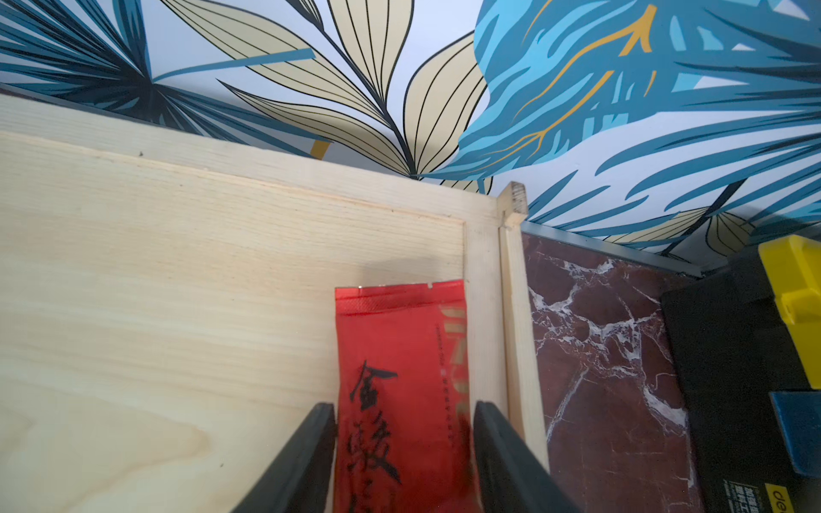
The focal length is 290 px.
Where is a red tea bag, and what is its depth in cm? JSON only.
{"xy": [403, 446], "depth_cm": 9.2}
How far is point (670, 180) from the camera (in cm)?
36.7
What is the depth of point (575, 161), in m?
0.363
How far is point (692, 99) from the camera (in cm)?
28.1
